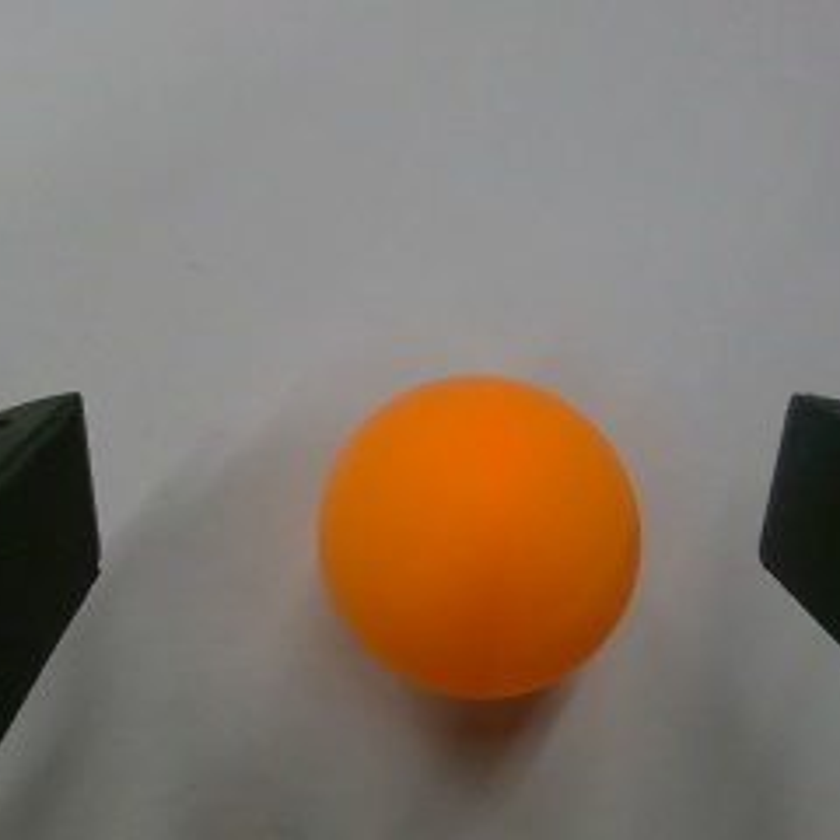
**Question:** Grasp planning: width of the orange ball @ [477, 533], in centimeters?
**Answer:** roughly 3.7 cm

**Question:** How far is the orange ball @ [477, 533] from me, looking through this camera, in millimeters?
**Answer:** The orange ball @ [477, 533] sits about 83 mm away.

